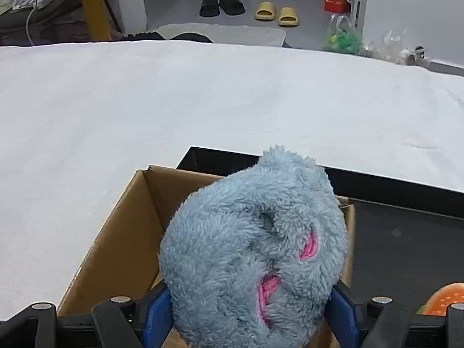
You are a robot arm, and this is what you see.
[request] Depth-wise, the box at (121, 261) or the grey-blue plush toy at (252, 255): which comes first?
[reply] the grey-blue plush toy
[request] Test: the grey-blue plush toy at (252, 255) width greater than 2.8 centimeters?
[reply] yep
